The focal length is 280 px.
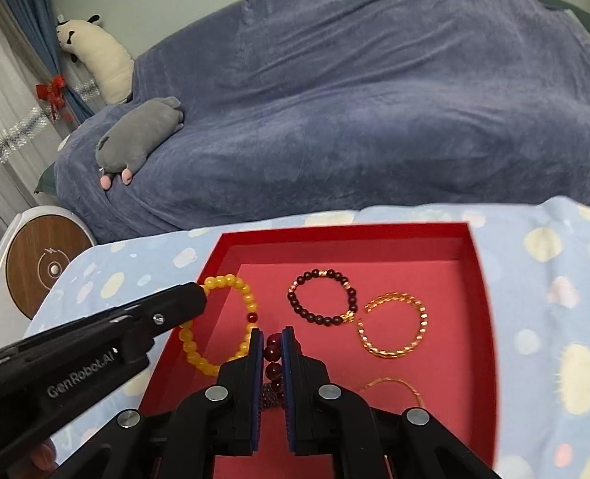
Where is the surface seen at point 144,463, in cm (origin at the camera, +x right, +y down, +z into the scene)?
(-3.7, 5.5, 4.7)

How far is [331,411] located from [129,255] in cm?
46.3

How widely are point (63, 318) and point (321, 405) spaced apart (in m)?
0.507

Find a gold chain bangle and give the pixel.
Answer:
(393, 325)

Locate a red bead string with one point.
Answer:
(272, 363)

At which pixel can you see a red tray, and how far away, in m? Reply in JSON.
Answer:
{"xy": [473, 280], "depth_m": 0.190}

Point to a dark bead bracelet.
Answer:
(323, 296)

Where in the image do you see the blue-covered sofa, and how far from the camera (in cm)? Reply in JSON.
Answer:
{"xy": [363, 97], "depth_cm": 73.9}

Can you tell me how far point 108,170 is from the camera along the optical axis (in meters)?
0.902

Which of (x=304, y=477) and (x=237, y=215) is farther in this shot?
(x=237, y=215)

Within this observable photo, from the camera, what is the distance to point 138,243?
0.445 meters

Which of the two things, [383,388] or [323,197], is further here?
[323,197]

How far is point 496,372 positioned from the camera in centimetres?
12.0

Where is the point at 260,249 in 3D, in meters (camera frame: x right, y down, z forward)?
(-0.036, 0.011, 0.292)

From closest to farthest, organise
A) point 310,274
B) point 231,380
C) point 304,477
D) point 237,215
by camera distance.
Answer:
point 231,380
point 304,477
point 310,274
point 237,215

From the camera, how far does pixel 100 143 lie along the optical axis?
0.859 m

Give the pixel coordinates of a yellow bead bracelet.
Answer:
(221, 321)

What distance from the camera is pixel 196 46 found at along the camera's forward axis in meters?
1.053

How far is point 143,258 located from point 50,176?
1.045 metres

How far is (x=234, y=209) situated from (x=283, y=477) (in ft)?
2.483

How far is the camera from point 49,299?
423 millimetres

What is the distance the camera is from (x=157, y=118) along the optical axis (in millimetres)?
988

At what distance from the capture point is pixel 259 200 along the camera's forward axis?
0.802 meters
